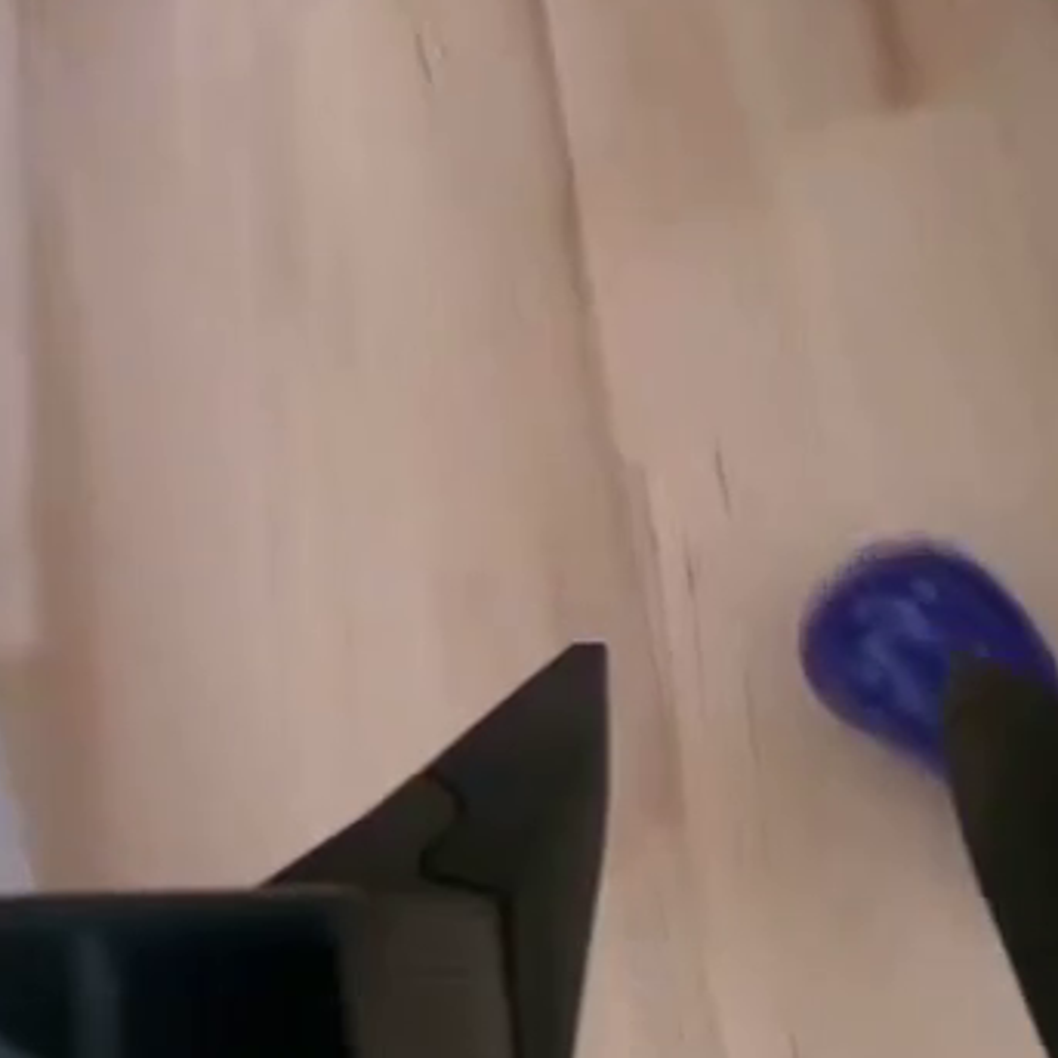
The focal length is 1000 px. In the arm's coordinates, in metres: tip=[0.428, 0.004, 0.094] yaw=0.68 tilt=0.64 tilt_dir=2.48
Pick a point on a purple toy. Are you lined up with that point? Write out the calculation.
Purple toy: at (917, 646)
Spot straight below the gripper: (803, 738)
Offset right in the image ≈ 0.021 m
Offset up in the image ≈ 0.014 m
Image right, in the arm's axes = (cos(yaw), sin(yaw)) = (cos(0.68), sin(0.68)) = (0.778, 0.629)
Image up, in the arm's axes = (-sin(yaw), cos(yaw)) = (-0.629, 0.778)
Move = offset right × image right + offset up × image up = 0.021 × (0.778, 0.629) + 0.014 × (-0.629, 0.778) = (0.008, 0.024) m
Goal = tip + move = (0.428, 0.004) + (0.008, 0.024) = (0.436, 0.028) m
Distance to move = √(0.008² + 0.024²) = 0.025 m
Lined up (within 0.02 m)? 0.025 ≥ 0.02, so no
